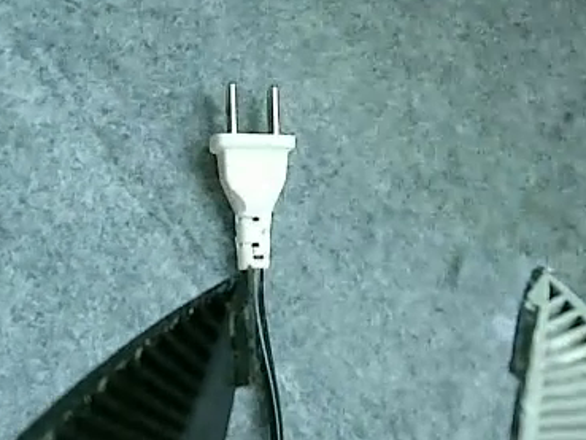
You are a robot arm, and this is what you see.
Depth reading at pixel <358, 50>?
9.2 inches
distance from camera to the loose two-prong plug at <253, 164>?
8.0 inches
which one closer to camera, pixel <540, 416> or pixel <104, 275>?
pixel <540, 416>
What's the camera's distance to pixel <269, 61>?
8.8 inches
What's the distance from my viewpoint to pixel <197, 67>?
8.5 inches
Depth estimate for pixel <480, 142>, please.
9.5 inches
What's the camera depth reading for pixel <489, 200>?
9.4 inches
How far is pixel <358, 50> to the loose two-prong plug at <253, 164>?
2.3 inches
